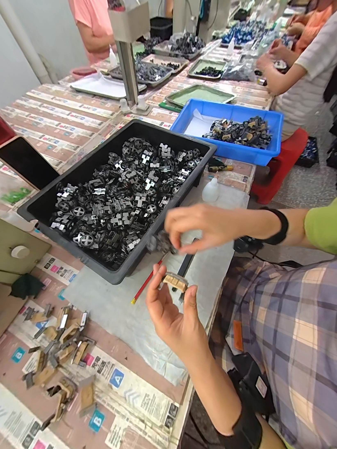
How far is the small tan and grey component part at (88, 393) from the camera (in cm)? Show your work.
Opposite edges: (87, 378), (87, 413)
Physical size ≈ 5.9 cm
Size in pixels = 413 - 378 = 35 px
Focal length ≈ 150 px
Distance = focal length * physical size / size in pixels = 150 * 5.9 / 35 = 25.3 cm
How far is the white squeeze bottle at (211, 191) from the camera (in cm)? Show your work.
Opposite edges: (213, 177), (213, 202)
Physical size ≈ 7.0 cm
Size in pixels = 202 - 177 = 25 px
Distance = focal length * physical size / size in pixels = 150 * 7.0 / 25 = 42.0 cm
